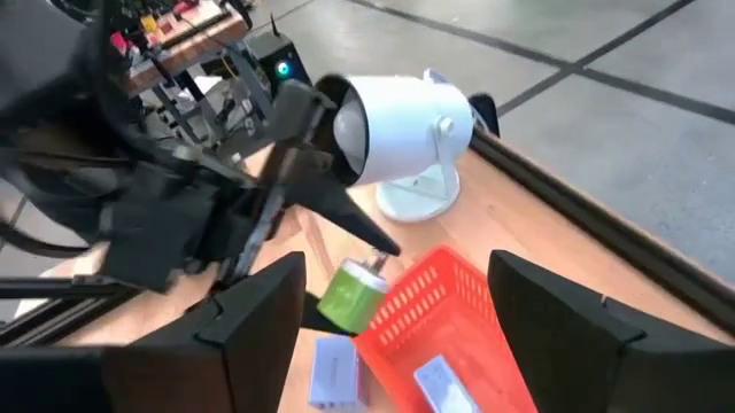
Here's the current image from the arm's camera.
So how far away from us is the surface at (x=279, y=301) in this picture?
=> approximately 8.3cm
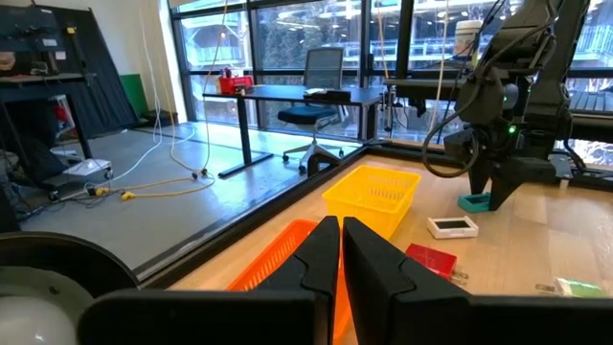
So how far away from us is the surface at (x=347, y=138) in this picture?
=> approximately 370.4cm
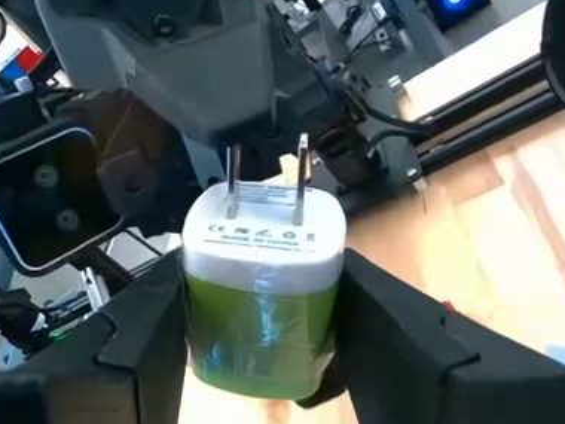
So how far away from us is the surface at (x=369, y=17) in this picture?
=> approximately 243.8cm
